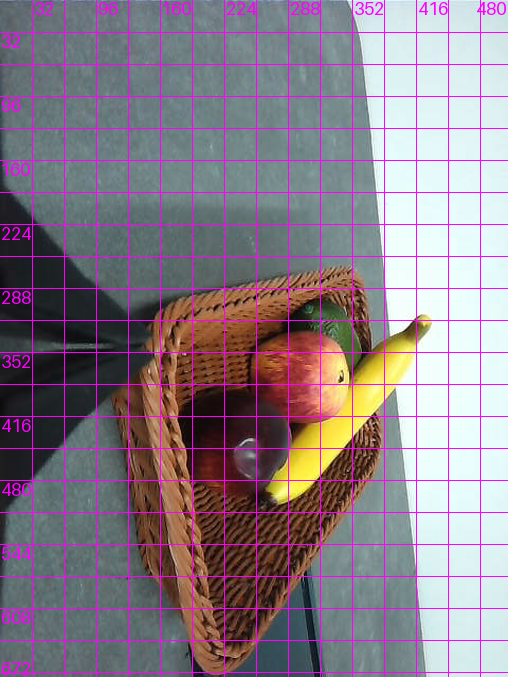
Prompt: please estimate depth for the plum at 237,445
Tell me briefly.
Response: The depth of the plum at 237,445 is 26.8 centimetres.

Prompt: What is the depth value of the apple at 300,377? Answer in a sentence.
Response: The apple at 300,377 lies at roughly 33.3 centimetres from the camera.

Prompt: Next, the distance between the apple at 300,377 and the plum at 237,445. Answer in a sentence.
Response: In the real scene, the apple at 300,377 and the plum at 237,445 are separated by 8.4 centimetres, point to point.

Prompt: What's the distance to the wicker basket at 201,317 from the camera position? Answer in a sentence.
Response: The z-distance from the camera to the wicker basket at 201,317 is 23.5 centimetres.

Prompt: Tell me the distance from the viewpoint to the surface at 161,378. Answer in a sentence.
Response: From the lens, the surface at 161,378 is about 21.6 centimetres away.

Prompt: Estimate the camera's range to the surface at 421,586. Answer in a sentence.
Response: The range from the camera to the surface at 421,586 is 79.5 centimetres.

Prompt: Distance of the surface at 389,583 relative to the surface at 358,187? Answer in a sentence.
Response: The surface at 358,187 and the surface at 389,583 sit about 54.5 centimetres from each other.

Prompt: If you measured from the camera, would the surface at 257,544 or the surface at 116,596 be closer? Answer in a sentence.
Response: In the depth comparison of the surface at 257,544 and the surface at 116,596, the closer one is the surface at 116,596.

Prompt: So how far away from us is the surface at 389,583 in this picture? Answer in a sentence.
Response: The distance between the camera and the surface at 389,583 comes out to 68.0 centimetres.

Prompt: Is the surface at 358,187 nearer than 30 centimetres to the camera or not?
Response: No.

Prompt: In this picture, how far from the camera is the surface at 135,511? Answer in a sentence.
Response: The camera is separated from the surface at 135,511 by 27.3 centimetres.

